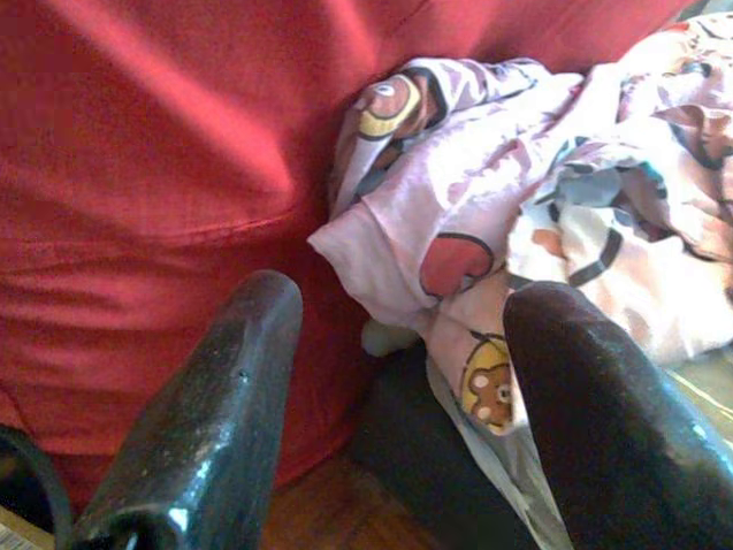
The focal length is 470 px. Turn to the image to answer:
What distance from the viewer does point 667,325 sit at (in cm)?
29.5

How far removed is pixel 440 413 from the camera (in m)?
0.46

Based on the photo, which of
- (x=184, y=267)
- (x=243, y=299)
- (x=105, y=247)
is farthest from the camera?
(x=184, y=267)

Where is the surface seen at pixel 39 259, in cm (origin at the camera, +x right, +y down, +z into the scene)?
(-16.1, -0.8, 22.8)

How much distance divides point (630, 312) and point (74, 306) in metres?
0.34

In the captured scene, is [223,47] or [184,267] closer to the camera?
[223,47]

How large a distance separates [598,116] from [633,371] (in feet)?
1.33

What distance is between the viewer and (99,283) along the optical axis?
0.863 feet

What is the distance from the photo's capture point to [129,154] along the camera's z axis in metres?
0.21

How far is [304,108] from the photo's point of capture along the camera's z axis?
10.96 inches

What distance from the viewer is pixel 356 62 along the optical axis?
0.28 metres

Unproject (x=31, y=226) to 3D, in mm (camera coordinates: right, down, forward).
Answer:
(-153, -22, 211)

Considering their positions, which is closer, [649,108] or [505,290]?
[505,290]

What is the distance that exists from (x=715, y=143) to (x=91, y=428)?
57.0 centimetres

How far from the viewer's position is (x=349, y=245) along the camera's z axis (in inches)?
12.87

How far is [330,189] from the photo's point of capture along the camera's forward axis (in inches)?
13.58

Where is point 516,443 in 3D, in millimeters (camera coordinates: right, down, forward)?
(123, 140, 383)

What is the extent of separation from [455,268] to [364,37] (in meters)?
0.17

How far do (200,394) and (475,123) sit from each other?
34.2cm

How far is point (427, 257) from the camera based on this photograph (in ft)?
1.10

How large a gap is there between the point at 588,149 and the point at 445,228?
13.9 cm

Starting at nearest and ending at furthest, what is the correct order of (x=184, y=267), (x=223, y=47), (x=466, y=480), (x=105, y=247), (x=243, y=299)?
(x=243, y=299), (x=223, y=47), (x=105, y=247), (x=184, y=267), (x=466, y=480)

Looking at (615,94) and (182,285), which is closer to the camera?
(182,285)
